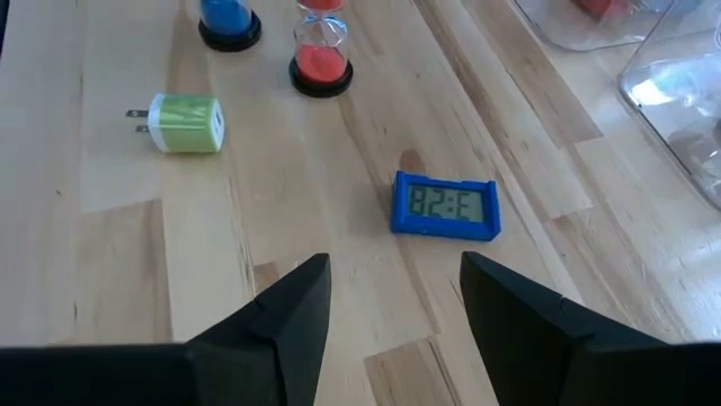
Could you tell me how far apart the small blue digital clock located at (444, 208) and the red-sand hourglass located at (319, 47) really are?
133 mm
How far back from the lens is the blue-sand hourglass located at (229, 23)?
262 mm
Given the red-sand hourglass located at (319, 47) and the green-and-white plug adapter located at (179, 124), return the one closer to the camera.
the green-and-white plug adapter
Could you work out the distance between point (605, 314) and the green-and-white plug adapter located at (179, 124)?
268 mm
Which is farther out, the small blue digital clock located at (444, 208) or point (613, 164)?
point (613, 164)
